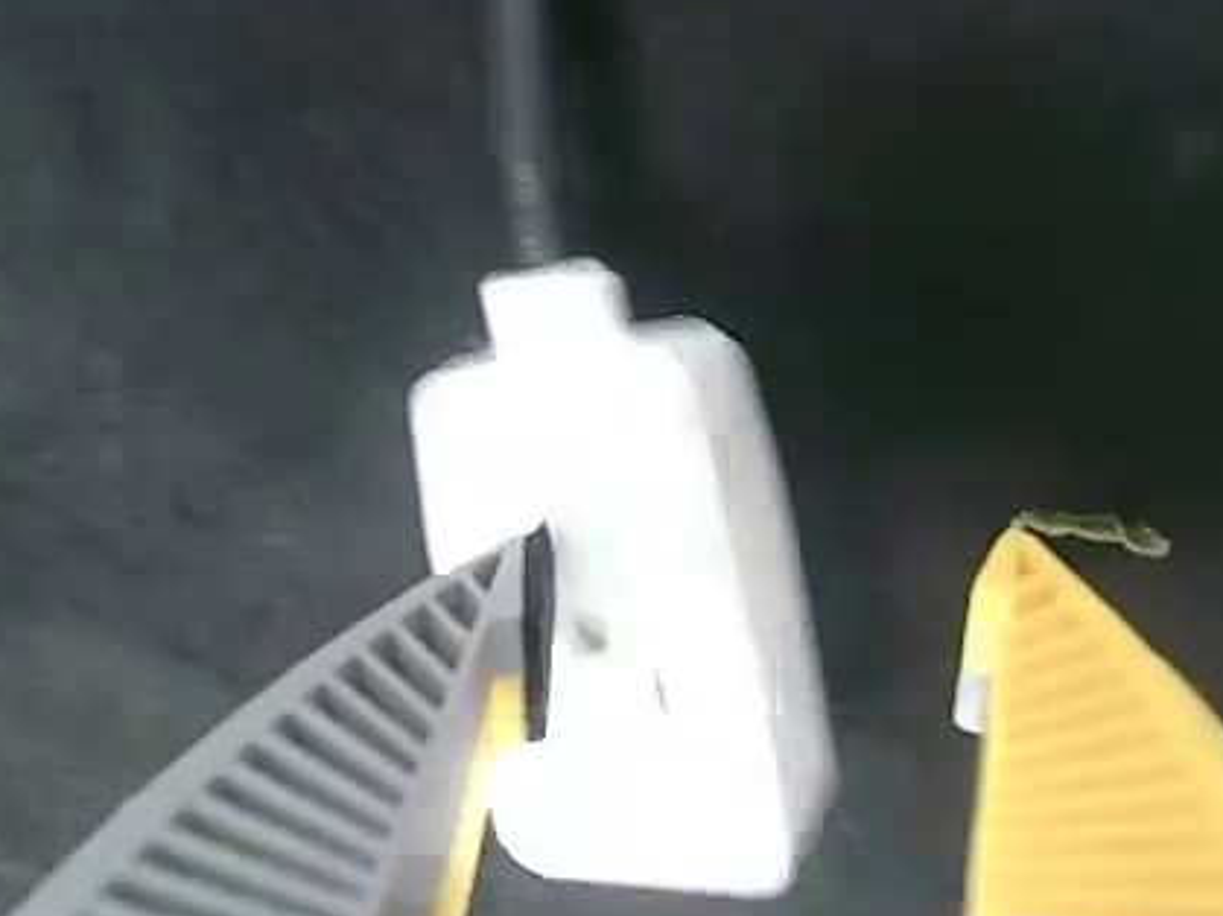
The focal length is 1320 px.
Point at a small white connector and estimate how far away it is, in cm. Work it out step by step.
Pixel: (684, 765)
Endpoints: (560, 264), (674, 886)
Size in the image = √((674 − 560)² + (886 − 264)²) = 632 px
Real size ≈ 6.3 cm
Distance = focal length × real size ÷ size in the image = 1320 × 6.3 ÷ 632 = 13.2 cm
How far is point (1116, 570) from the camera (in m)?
0.13
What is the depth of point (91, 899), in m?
0.08
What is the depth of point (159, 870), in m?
0.09
